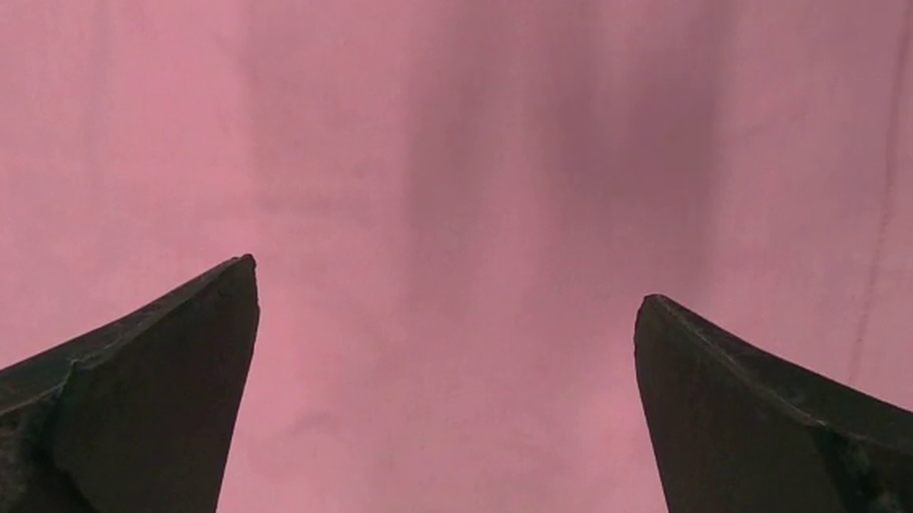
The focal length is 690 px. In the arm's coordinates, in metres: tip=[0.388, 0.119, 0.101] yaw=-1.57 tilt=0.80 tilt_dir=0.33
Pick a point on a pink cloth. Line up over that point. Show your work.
Pink cloth: at (533, 83)
Going straight down, the gripper lands at: (525, 243)
Offset right in the image ≈ 0.002 m
Offset up in the image ≈ 0.052 m
Image right, in the arm's axes = (cos(yaw), sin(yaw)) = (cos(-1.57), sin(-1.57)) = (0.001, -1.000)
Image up, in the arm's axes = (-sin(yaw), cos(yaw)) = (1.000, 0.001)
Move = offset right * image right + offset up * image up = 0.002 * (0.001, -1.000) + 0.052 * (1.000, 0.001) = (0.052, -0.002) m
Goal = tip + move = (0.388, 0.119) + (0.052, -0.002) = (0.440, 0.117) m
Distance to move = sqrt(0.052^2 + (-0.002)^2) = 0.052 m
Lined up already (within 0.02 m)? 0.052 >= 0.02, so no
